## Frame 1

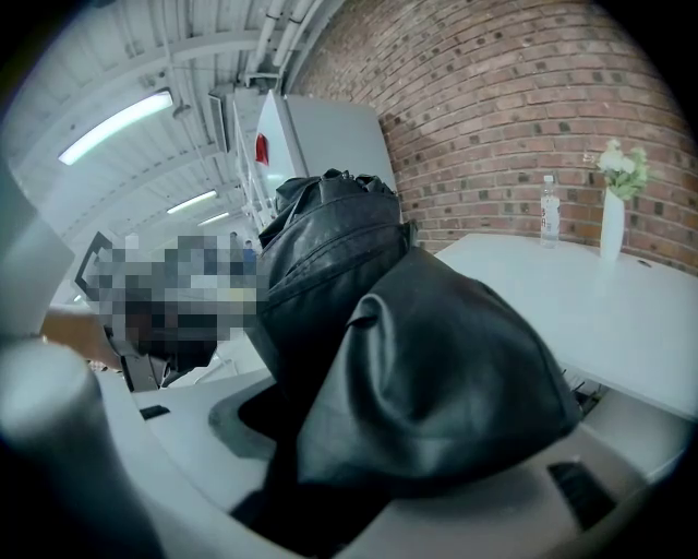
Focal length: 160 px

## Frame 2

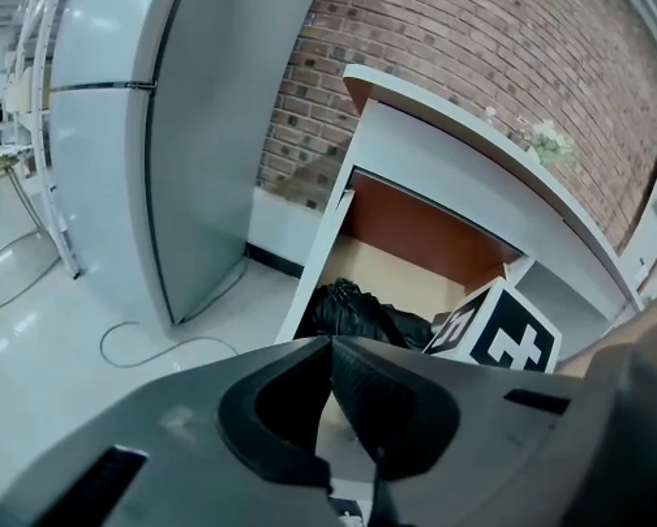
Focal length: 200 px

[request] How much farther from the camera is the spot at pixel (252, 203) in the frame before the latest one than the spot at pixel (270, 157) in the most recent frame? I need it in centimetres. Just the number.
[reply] 78.5
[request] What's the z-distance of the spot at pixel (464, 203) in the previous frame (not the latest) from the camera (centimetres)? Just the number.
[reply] 61.2
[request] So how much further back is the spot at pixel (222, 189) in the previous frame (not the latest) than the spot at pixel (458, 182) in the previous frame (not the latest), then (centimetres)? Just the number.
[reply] 255.0
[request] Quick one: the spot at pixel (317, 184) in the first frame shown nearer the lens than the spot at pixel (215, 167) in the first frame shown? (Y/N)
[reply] Y
